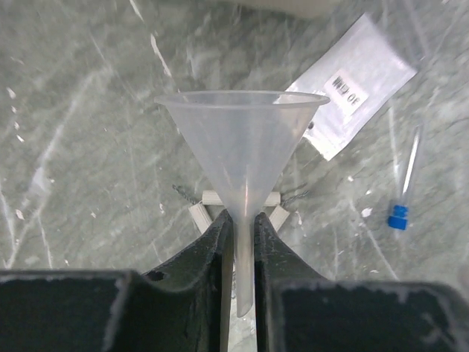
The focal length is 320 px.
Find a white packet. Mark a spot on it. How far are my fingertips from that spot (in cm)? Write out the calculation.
Where the fingertips would meet: pixel (245, 218), depth ≈ 14.9 cm
White packet: pixel (359, 74), depth ≈ 23.3 cm
Forward = object depth − fingertip depth = 23.3 − 14.9 = 8.4 cm
Right of the fingertips ≈ 7.9 cm
Down from the fingertips ≈ -9.5 cm
Straight-line distance = √(forward² + right² + down²) = √(8.4² + 7.9² + (-9.5)²) = 14.9 cm
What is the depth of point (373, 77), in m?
0.235
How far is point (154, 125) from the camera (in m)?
0.225
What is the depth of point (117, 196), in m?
0.225
